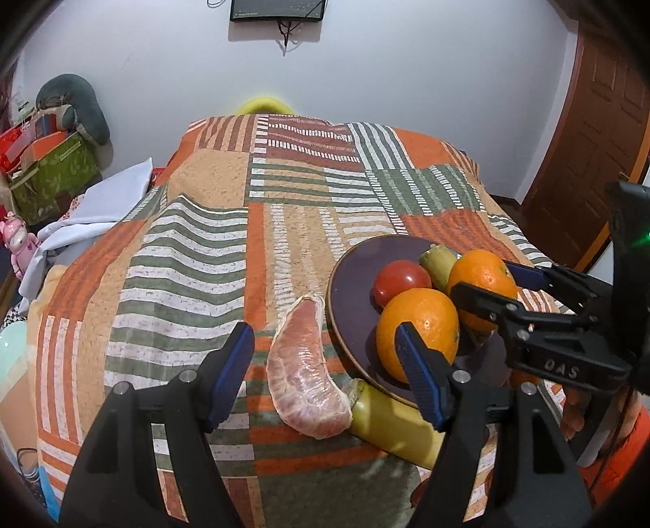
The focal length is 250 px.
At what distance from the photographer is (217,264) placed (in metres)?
0.23

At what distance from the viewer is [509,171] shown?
1.51 m

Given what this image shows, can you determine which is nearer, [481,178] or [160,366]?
[160,366]

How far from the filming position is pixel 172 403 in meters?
0.06

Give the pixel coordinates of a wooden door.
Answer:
(589, 134)

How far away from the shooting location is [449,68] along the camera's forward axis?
92.2cm

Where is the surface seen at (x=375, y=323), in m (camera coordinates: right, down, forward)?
(0.041, 0.050, 0.199)

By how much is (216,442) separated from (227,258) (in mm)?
170

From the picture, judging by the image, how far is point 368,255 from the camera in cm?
24.5

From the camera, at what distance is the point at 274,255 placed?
0.25 metres

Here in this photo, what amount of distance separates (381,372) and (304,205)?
0.24 meters

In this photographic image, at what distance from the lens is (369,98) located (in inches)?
41.36

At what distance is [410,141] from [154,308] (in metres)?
0.54

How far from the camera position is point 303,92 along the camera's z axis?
3.236 feet

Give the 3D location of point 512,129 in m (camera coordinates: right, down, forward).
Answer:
(1.329, -0.950, 1.222)

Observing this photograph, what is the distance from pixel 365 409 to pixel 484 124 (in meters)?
1.76

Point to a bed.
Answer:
[284,210]

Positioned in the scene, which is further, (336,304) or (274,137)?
(274,137)

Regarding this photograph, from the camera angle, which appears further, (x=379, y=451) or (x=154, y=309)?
(x=154, y=309)
